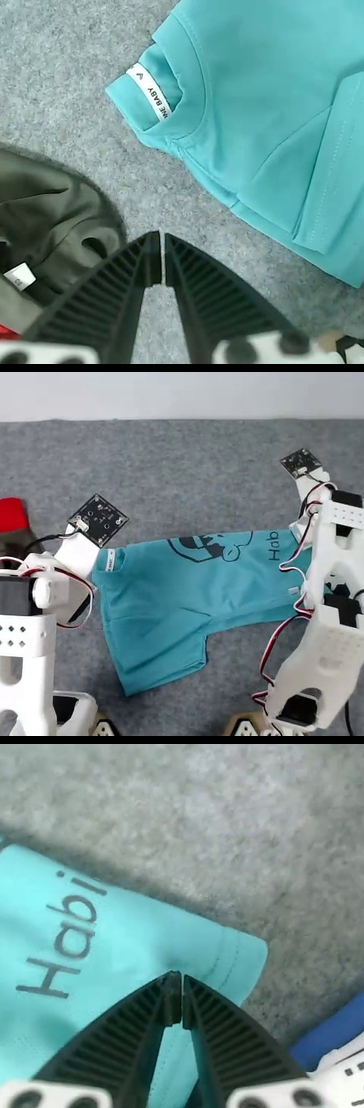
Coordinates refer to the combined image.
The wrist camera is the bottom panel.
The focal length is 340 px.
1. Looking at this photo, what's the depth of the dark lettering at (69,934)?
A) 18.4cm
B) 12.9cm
B) 12.9cm
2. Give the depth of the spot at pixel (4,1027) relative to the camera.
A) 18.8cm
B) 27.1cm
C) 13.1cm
C) 13.1cm
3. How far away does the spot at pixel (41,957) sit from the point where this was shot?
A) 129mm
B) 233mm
A) 129mm
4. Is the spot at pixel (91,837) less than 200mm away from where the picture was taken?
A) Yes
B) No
A) Yes
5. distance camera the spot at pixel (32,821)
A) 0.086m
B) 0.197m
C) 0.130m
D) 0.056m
C) 0.130m
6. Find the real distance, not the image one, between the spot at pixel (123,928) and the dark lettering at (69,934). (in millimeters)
20mm.
